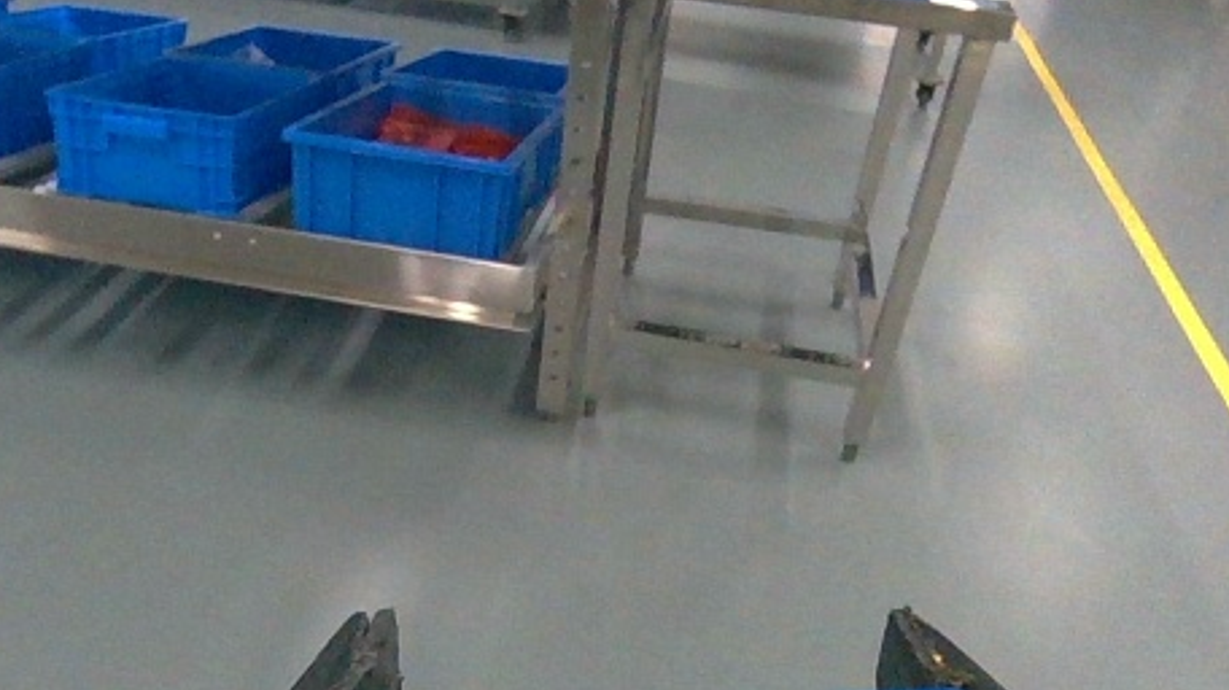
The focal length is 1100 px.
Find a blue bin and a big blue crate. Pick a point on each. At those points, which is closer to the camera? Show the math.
Blue bin: at (119, 41), depth ~ 214.7 cm
Big blue crate: at (365, 190), depth ~ 161.6 cm
Depths: 161.6 < 214.7
Closer to the camera: big blue crate
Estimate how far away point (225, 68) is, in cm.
199.8
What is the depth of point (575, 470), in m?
1.808
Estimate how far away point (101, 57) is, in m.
2.072
